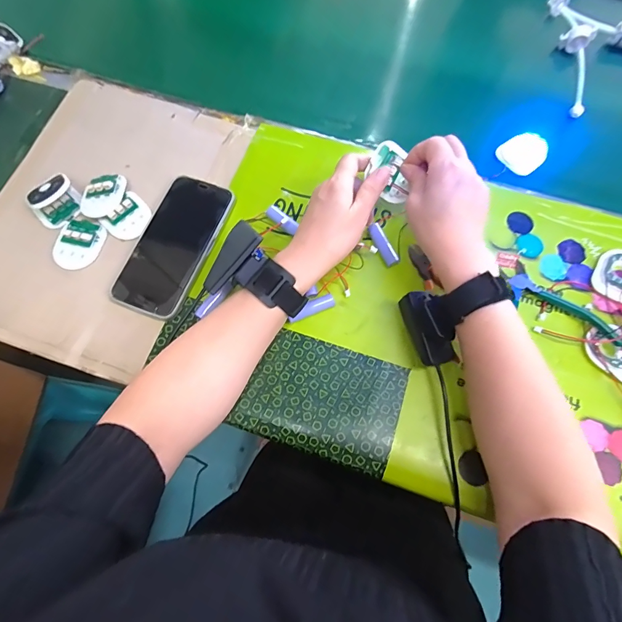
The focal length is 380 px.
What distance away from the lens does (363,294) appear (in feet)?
1.303

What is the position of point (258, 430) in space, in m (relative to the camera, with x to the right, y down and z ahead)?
(-0.049, 0.113, 0.360)

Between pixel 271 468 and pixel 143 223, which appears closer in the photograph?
pixel 143 223

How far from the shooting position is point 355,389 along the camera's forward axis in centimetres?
36.9

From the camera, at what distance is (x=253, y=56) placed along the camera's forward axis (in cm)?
100.6

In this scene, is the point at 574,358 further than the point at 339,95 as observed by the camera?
No

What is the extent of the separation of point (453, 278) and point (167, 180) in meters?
0.337

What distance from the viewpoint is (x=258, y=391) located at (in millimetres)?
368

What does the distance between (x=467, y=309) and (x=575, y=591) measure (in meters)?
0.188

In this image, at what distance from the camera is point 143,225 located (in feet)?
1.390

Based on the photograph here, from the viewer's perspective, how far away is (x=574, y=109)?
49.1 centimetres

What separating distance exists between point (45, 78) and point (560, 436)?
2.312 ft

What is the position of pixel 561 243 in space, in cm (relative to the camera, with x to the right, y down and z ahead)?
(27.2, -7.3, 41.6)

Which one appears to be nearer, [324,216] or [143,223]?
[324,216]

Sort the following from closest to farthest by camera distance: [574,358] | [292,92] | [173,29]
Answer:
[574,358] → [173,29] → [292,92]

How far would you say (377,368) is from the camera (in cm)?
37.6

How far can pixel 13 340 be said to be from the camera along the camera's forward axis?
38.5cm

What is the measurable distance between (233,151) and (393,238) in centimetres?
21.9

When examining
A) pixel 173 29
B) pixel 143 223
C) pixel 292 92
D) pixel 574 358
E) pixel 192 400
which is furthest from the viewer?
pixel 292 92

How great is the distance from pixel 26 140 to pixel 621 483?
2.408ft

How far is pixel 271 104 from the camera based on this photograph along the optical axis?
1.092 metres

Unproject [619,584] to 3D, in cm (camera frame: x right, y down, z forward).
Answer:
(17.8, 15.7, 22.1)

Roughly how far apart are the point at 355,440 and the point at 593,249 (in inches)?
12.96
